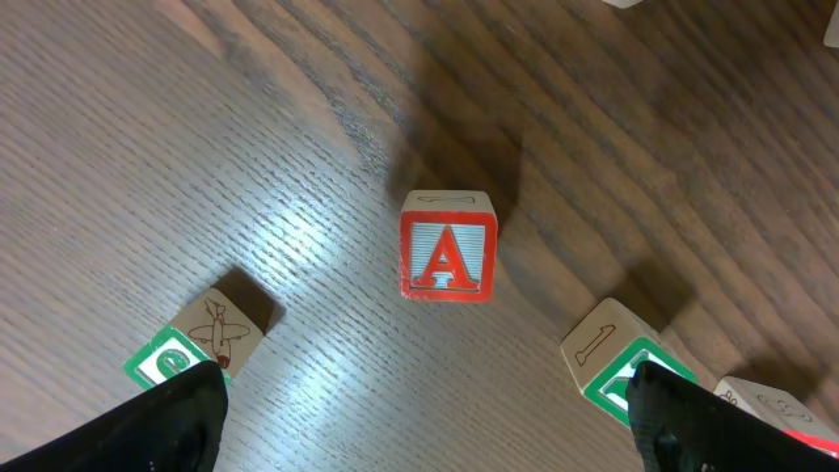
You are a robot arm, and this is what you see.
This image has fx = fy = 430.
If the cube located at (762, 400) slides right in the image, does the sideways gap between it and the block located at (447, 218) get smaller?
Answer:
no
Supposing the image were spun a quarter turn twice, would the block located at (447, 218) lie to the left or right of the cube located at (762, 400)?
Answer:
right
